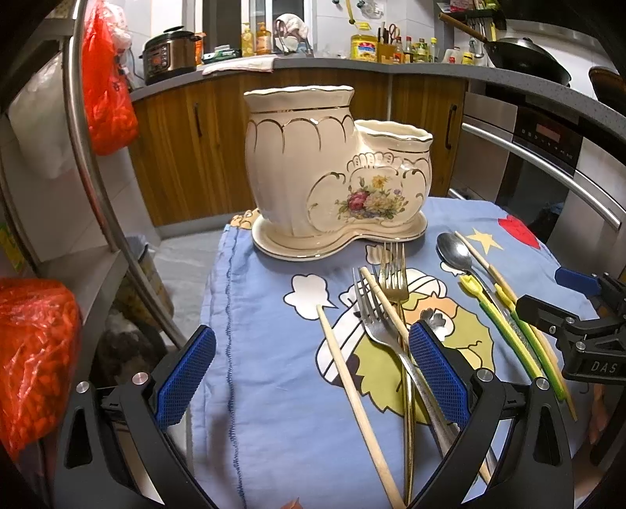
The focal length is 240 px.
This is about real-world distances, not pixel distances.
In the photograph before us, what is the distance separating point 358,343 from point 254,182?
0.474 ft

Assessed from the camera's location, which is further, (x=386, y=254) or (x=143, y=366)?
(x=143, y=366)

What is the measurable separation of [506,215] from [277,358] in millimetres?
408

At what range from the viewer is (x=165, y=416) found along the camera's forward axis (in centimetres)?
5.4

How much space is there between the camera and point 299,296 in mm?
197

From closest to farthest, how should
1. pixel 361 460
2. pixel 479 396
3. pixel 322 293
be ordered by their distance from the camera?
1. pixel 479 396
2. pixel 361 460
3. pixel 322 293

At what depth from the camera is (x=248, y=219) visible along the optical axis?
27.3 centimetres

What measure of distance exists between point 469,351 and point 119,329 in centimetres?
71.4

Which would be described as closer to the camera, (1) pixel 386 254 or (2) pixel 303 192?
(2) pixel 303 192

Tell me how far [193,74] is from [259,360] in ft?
3.349

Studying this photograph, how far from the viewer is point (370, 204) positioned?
0.650ft

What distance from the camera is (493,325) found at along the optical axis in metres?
0.162

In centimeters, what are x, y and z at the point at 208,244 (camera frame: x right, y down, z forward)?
(-51.0, -7.1, 109.7)

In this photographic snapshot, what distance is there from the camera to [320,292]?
200 millimetres

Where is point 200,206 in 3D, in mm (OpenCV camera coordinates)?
(-546, -254, 1057)

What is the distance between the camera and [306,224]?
0.618 feet

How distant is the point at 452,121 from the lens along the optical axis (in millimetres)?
566

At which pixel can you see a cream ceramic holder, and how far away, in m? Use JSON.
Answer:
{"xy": [333, 168], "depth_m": 0.160}
